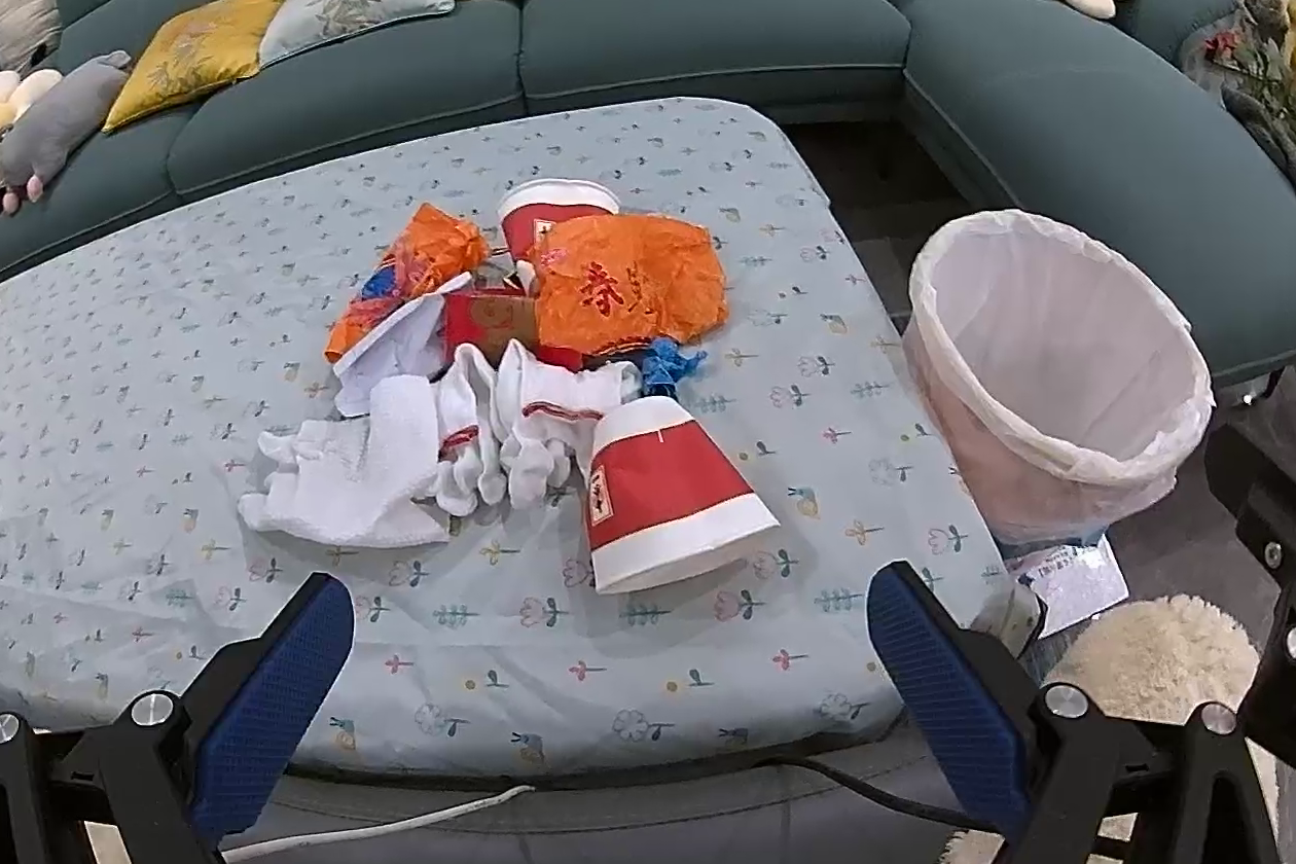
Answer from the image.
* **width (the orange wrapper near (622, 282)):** 86 millimeters
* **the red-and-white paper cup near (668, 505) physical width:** 77 millimeters
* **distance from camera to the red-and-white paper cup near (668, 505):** 292 millimeters
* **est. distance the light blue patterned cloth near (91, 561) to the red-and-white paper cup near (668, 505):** 412 millimeters
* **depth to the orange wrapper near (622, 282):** 380 millimeters
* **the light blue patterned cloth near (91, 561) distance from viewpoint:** 336 millimeters
